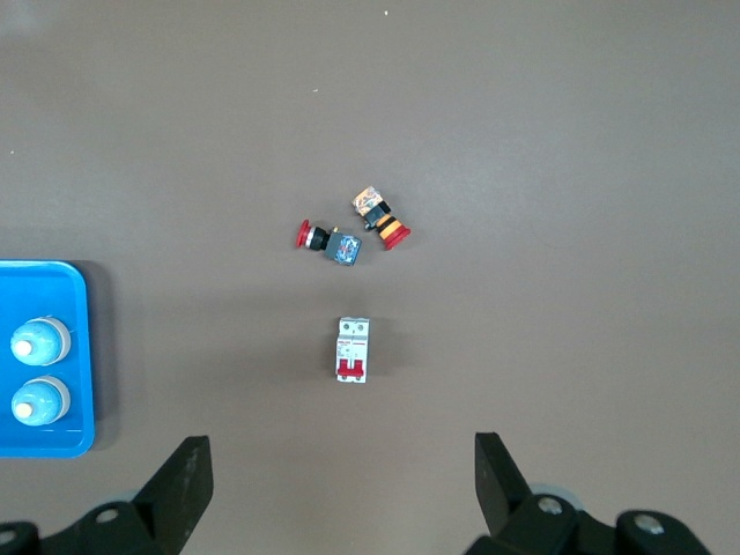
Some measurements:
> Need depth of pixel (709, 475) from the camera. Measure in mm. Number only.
599
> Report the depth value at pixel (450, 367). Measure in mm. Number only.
594
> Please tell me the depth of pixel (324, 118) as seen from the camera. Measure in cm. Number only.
56.3
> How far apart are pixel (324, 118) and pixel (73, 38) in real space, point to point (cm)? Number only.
33.4
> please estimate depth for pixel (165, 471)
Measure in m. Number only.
0.124
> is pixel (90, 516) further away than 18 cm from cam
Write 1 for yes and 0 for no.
0
